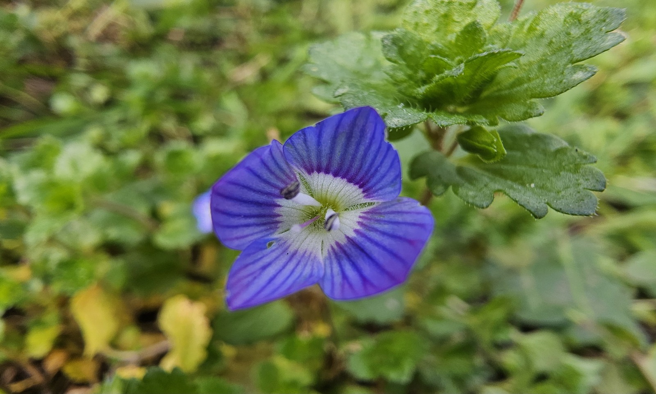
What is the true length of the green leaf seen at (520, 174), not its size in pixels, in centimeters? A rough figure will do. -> That's around 1 cm.
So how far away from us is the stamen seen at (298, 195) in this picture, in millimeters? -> Maybe 29 mm.
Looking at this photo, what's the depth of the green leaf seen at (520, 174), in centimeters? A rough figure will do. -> Its depth is about 3 cm.
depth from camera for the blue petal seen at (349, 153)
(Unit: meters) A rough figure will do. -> Roughly 0.03 m.
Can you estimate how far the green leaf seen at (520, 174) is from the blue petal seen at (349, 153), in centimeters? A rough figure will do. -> roughly 1 cm
